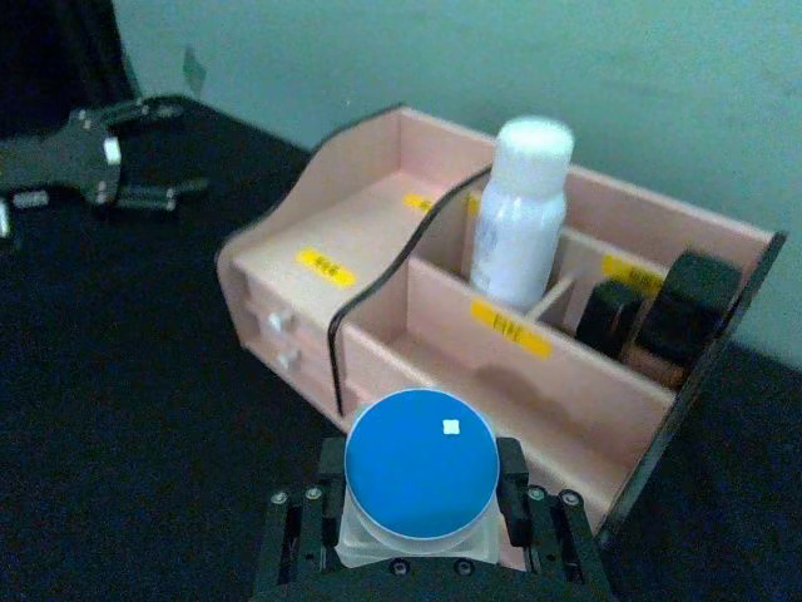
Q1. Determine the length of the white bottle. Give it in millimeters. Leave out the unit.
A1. 97

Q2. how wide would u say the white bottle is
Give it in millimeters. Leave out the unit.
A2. 41

